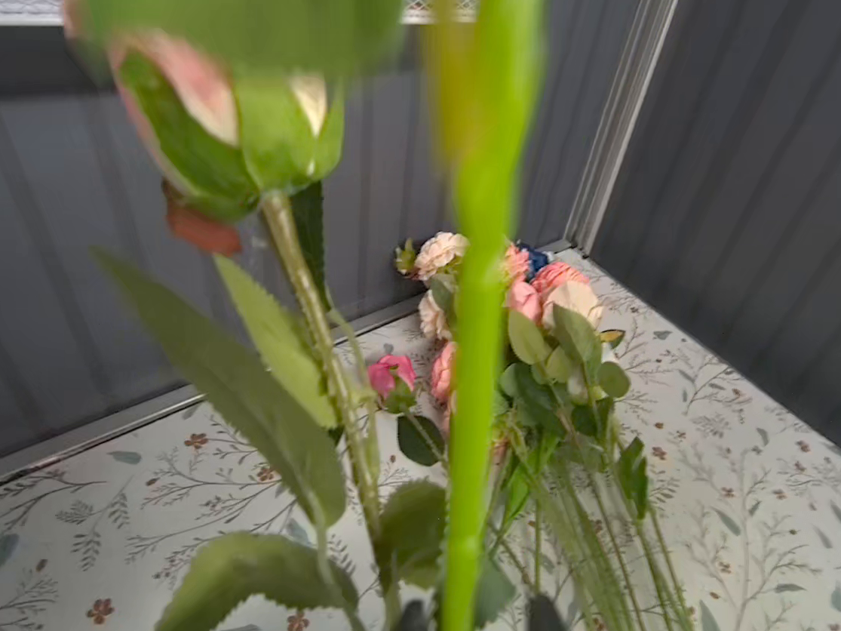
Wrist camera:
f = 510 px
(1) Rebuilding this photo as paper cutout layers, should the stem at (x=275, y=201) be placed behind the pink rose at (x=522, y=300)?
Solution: No
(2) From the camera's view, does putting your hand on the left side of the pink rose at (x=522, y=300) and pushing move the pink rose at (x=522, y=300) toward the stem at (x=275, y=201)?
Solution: No
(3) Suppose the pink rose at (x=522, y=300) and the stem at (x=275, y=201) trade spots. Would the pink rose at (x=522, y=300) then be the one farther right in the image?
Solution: No
